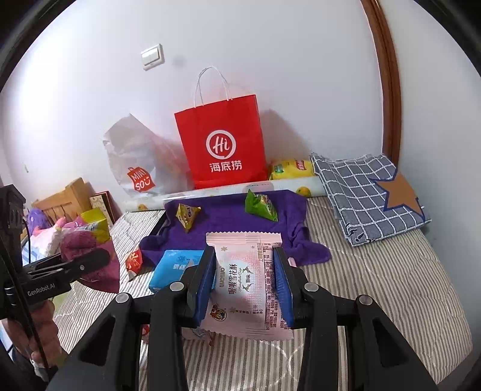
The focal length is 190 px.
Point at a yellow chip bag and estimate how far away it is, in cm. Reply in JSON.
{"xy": [290, 168], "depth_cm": 53.9}
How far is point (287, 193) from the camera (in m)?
0.451
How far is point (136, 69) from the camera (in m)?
0.458
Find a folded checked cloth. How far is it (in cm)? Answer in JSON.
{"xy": [370, 192], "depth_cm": 39.2}
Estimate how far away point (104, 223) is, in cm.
15.3
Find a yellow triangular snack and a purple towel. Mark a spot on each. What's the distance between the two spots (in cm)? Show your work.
Yellow triangular snack: at (186, 215), depth ≈ 43.2 cm
Purple towel: at (228, 220), depth ≈ 44.8 cm
Offset in the image plane ≈ 10.2 cm
Depth offset = 44.8 − 43.2 = 1.6 cm
Straight-line distance = √(offset in the image plane² + depth offset²) = √(10.2² + 1.6²) = 10.3 cm
